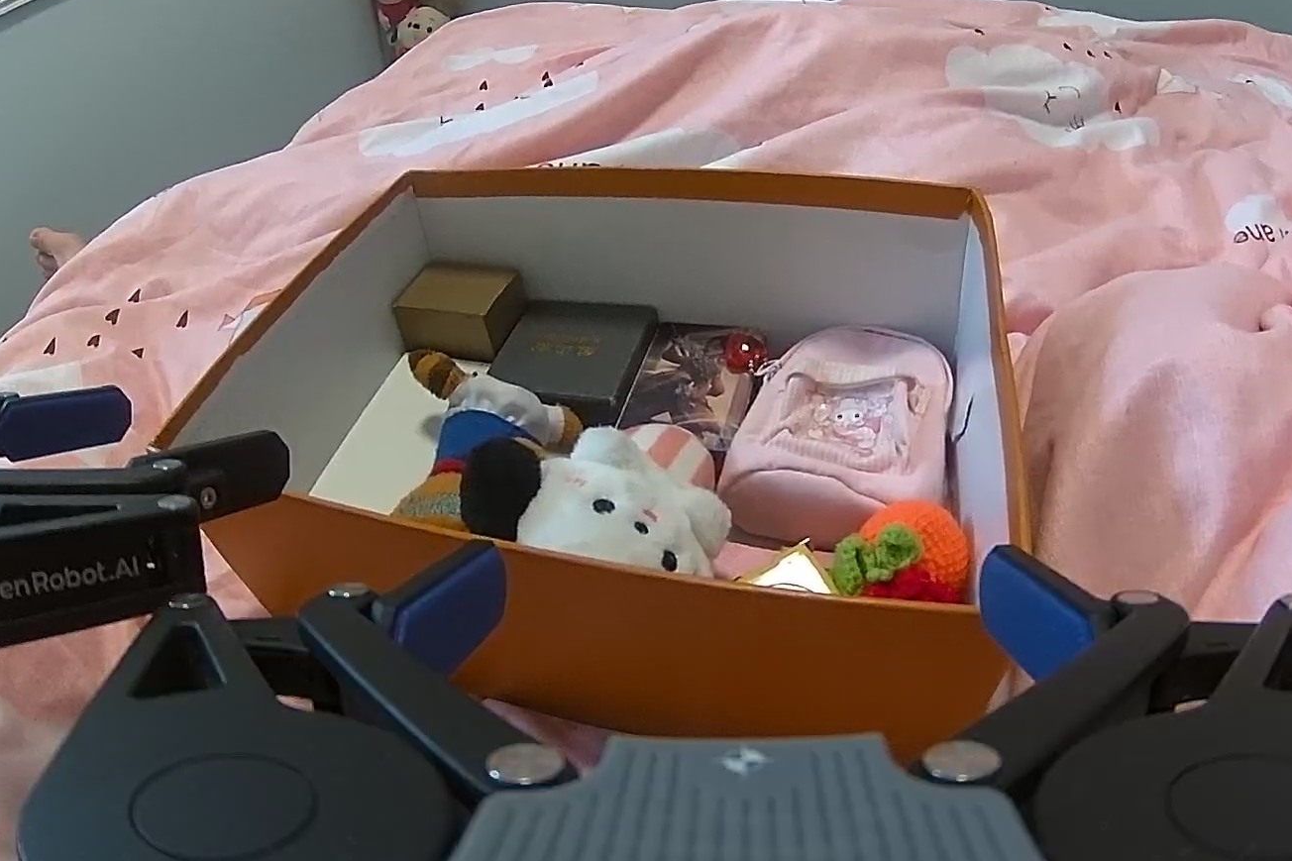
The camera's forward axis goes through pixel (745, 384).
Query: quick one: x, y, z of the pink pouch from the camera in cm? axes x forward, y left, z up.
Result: (30.8, -4.8, -1.6)
